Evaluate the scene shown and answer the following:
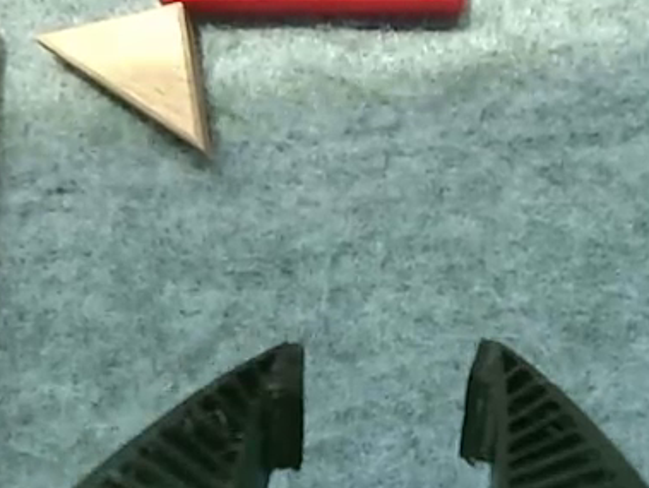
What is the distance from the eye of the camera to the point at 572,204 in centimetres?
16.5

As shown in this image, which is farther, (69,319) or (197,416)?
(69,319)

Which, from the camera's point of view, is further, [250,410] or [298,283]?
[298,283]

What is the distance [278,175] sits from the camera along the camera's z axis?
0.569ft

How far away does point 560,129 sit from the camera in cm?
16.8

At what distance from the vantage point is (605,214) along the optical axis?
0.164 metres

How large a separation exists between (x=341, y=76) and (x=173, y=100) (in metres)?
0.038

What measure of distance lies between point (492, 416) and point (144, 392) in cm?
8.8

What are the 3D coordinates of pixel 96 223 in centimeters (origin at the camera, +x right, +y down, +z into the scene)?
(-5.1, -0.5, 17.7)

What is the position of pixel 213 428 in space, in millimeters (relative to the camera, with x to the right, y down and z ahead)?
(-15, 25, 107)

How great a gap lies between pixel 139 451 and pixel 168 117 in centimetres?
8.5

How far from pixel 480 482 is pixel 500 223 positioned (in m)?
0.054

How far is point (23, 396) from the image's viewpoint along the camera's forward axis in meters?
0.174

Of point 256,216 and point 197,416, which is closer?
point 197,416

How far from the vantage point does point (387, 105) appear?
0.173m

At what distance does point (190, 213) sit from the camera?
175 mm

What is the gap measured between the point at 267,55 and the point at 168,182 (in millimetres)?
37

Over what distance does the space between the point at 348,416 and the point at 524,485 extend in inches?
2.91

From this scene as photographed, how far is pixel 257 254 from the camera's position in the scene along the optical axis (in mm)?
172

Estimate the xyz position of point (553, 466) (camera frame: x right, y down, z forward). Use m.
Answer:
(0.029, 0.028, 0.097)

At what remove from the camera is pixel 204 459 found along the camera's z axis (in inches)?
3.98
